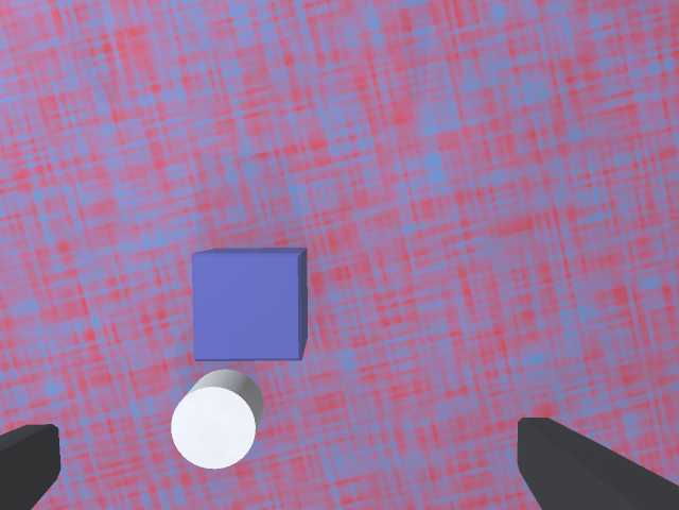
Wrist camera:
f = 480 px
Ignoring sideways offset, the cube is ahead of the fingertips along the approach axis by 54 millimetres.
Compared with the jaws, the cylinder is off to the left.
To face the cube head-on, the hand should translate 18 millimetres to the left and 20 millimetres up.
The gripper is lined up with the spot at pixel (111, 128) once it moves 76 millimetres to the left and 82 millimetres up.
